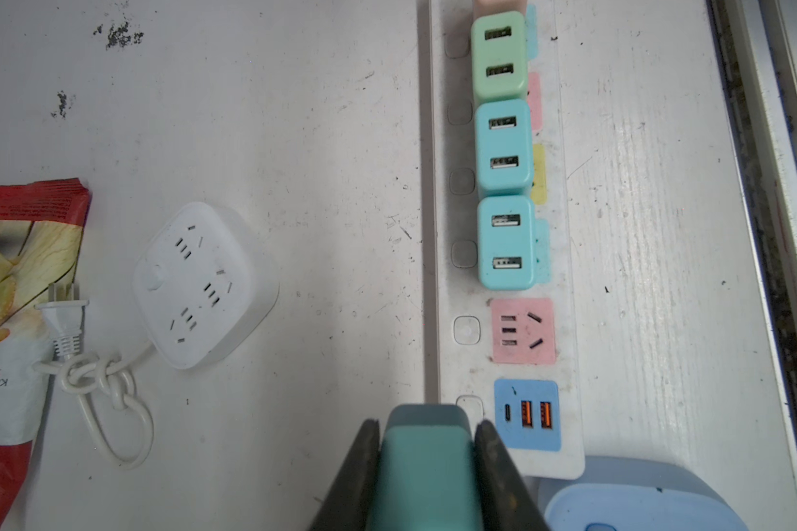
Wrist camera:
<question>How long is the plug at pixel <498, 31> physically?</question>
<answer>Approximately 1.6 inches.</answer>
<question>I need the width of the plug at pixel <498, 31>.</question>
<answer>Approximately 1.0 inches.</answer>
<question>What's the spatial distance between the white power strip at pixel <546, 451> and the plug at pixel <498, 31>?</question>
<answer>Approximately 8.1 inches.</answer>
